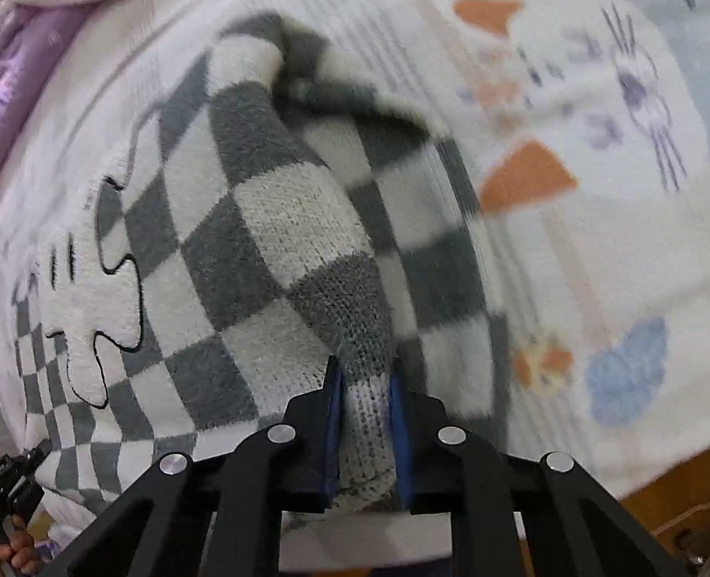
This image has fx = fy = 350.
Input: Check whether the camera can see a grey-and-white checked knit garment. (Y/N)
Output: Y
